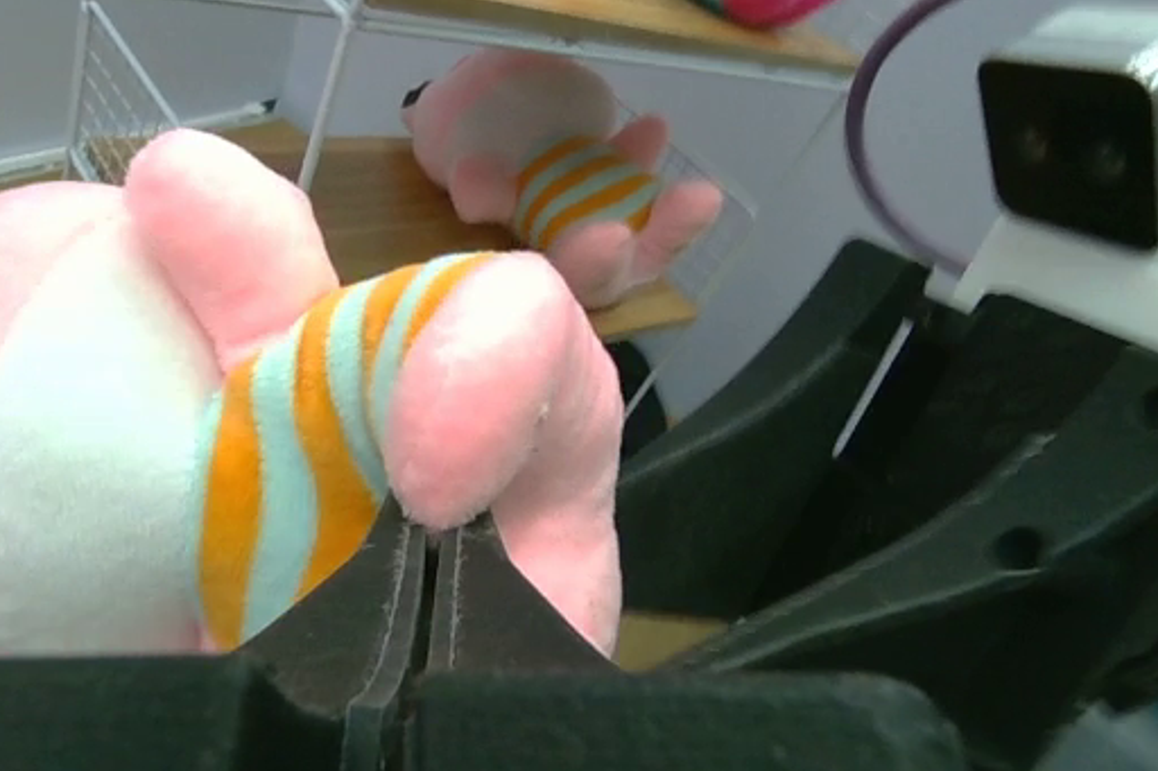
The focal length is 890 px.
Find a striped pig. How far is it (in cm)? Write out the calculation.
Pixel: (512, 130)
Opposite edges: (437, 79), (677, 253)
Apparent size = √((677 - 437)² + (253 - 79)²) = 296 px
Real size ≈ 16.0 cm
Depth = focal length × real size / apparent size = 890 × 16.0 / 296 = 48.1 cm
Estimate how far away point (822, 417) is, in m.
0.198
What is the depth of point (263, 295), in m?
0.152
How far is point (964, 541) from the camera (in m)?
0.148
